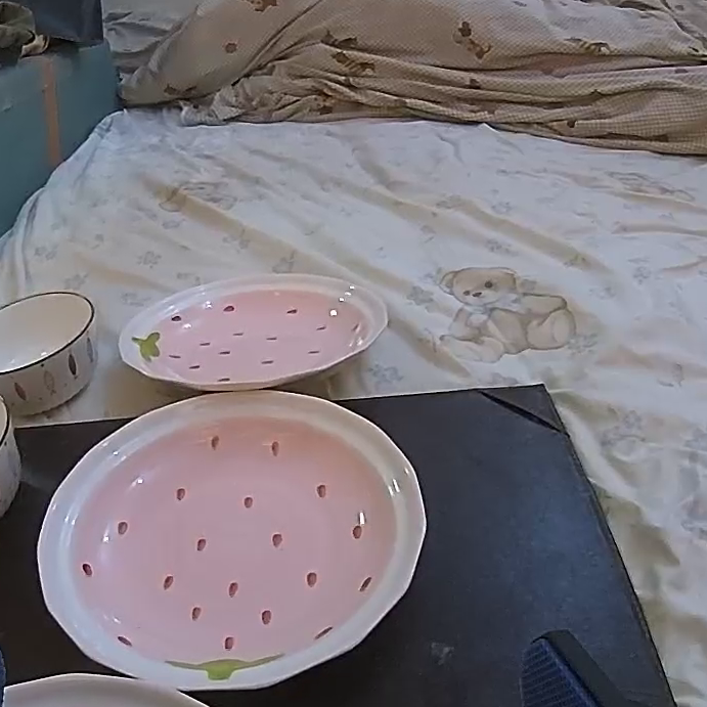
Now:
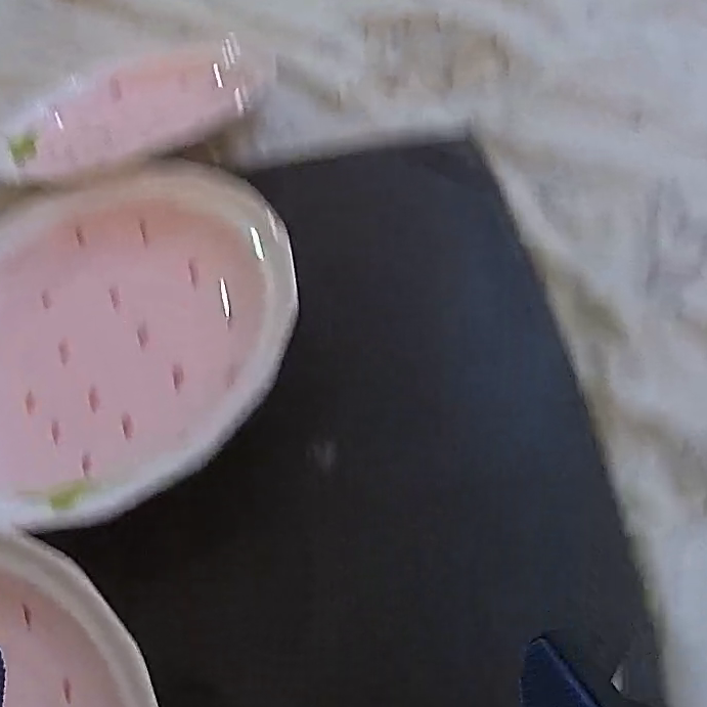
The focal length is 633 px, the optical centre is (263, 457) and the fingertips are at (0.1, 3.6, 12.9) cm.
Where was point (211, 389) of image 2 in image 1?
[345, 593]
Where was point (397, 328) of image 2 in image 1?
[494, 554]
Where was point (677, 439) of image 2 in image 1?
out of view
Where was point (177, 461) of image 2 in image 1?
[319, 650]
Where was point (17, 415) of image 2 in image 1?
[157, 591]
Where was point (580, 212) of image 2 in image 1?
[636, 459]
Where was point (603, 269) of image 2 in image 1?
[655, 506]
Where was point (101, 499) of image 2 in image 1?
[252, 674]
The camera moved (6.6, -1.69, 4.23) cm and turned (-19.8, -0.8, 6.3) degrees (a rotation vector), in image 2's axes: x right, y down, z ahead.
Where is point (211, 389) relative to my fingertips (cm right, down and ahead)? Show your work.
Same point in image 1: (345, 593)
Lens distortion: small
Corrected for the turn = (345, 593) rotated by (19.8, 0.8, -6.3) degrees = (355, 362)
Disparity in x = 355 - 211 = 144 px
Pixels from centre = 355 - 263 = 92 px
Depth = (focal length * move right - pixels from centre * move ahead) / disparity = (633 * 6.6 - 92 * 4.23) / 144 = (4177.8 - 389.16) / 144 = 3788.64 / 144 = 26.3 cm
Right of the camera = (x - centre x) * depth / focal length = (211 - 263) * 26.3 / 633 = -2.2 cm
Down from the camera = (y - centre y) * depth / focal length = (389 - 457) * 26.3 / 633 = -2.8 cm
Offset = (right, down, depth) - fingertips = (-2.2, -2.8, 26.3) - (0.1, 3.6, 12.9) = (-2.3, -6.4, 13.4) cm
Is that point where the fingertips would close? no
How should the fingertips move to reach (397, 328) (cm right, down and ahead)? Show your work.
Same point in image 1: (494, 554)
Lens distortion: too large to triangulate
Estimated depth ~ 26.5 cm
Right of the camera ~ 5.8 cm
Down from the camera ~ -5.6 cm
Offset = (right, down, depth) - fingertips = (5.8, -5.6, 26.5) - (0.1, 3.6, 12.9) = (5.7, -9.2, 13.6) cm
Is that point where the fingertips would close? no
